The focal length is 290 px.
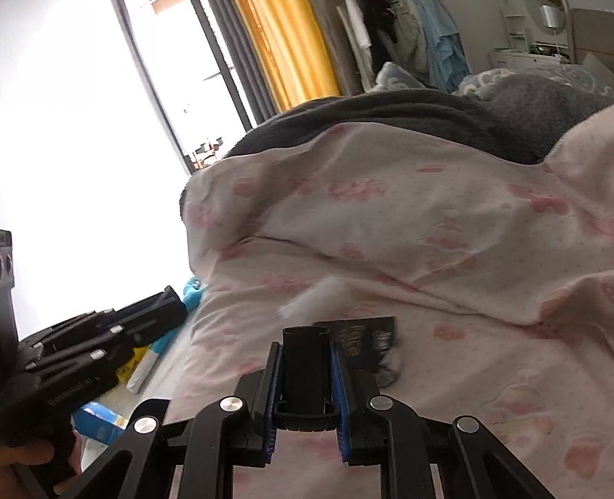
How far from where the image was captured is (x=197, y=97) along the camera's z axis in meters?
2.188

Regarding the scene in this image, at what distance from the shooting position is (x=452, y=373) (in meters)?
0.173

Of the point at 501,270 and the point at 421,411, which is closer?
the point at 421,411

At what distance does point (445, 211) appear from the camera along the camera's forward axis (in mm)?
229

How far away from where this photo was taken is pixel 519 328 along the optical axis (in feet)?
0.602

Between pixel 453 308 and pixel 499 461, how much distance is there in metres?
0.205

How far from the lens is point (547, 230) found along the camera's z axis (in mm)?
169

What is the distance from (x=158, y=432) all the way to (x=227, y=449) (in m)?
0.020

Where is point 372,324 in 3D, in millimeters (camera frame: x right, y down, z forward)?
(53, 59, 221)

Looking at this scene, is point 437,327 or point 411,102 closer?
point 437,327

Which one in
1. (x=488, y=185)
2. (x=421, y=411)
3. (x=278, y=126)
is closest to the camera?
(x=421, y=411)

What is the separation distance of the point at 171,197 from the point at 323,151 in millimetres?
1928

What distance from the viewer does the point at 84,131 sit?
110.3cm

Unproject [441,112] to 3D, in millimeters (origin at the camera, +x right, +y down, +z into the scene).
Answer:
(169, -178, 307)

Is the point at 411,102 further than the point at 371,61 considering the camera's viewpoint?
No

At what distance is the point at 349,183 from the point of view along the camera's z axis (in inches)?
12.31

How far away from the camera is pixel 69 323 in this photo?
0.148 m

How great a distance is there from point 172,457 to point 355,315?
0.714 ft

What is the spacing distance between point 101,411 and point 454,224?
3.091 feet

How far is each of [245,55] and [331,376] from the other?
1.996m

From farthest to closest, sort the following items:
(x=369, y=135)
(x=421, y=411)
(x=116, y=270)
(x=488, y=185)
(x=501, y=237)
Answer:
(x=116, y=270)
(x=369, y=135)
(x=488, y=185)
(x=501, y=237)
(x=421, y=411)

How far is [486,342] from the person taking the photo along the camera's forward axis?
18.5cm

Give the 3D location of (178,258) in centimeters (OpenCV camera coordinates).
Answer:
(-75.3, 4.4, 156.4)
